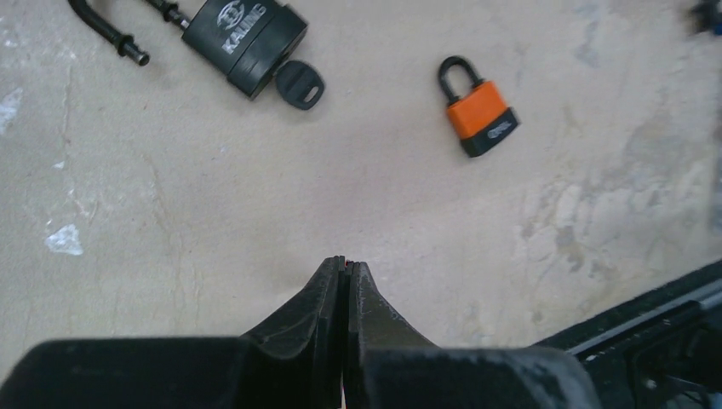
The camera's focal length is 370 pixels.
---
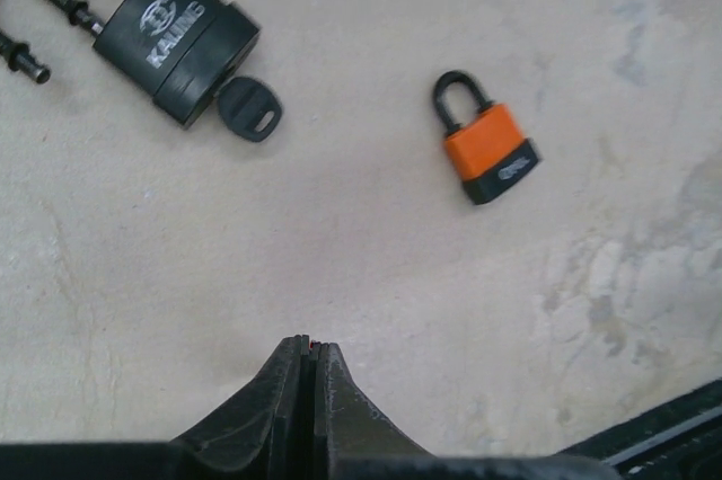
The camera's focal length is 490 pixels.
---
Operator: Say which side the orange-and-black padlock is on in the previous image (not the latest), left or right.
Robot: right
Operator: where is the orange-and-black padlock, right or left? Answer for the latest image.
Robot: right
